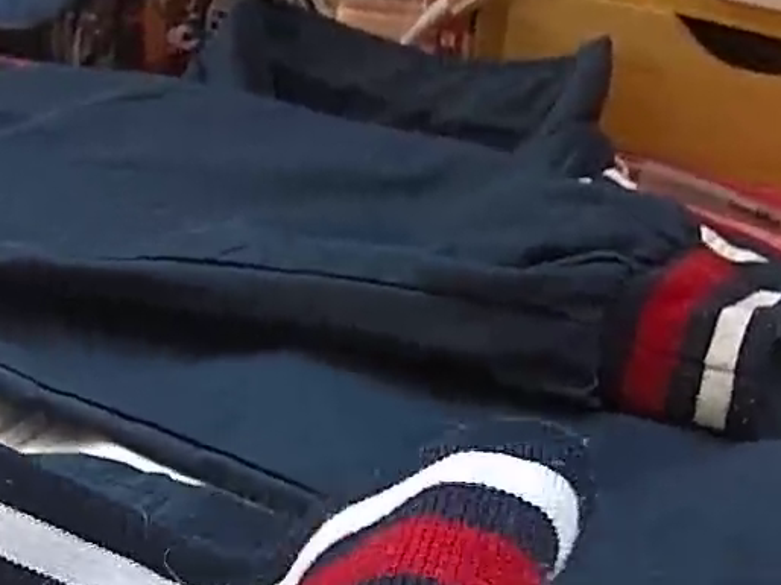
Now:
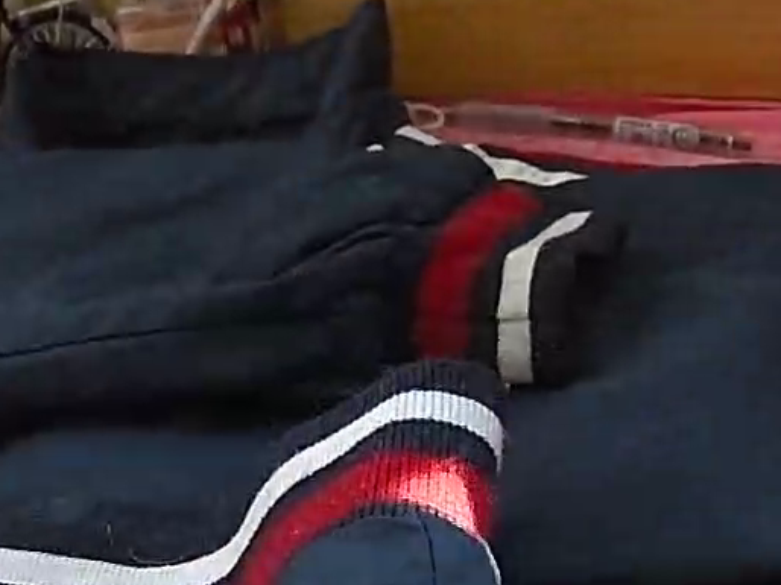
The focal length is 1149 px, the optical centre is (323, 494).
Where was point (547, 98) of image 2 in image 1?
[730, 180]
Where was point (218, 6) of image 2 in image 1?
[441, 8]
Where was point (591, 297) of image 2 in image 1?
[778, 369]
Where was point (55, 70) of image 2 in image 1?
[274, 21]
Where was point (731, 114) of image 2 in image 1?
out of view
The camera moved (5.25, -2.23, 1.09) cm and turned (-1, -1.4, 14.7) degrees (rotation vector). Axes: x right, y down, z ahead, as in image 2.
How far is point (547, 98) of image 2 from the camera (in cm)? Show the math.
In image 1: (730, 180)
Lens distortion: too large to triangulate
Estimated depth ≈ 45.3 cm
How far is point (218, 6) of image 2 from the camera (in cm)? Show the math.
In image 1: (441, 8)
Lens distortion: too large to triangulate
Estimated depth ≈ 46.8 cm
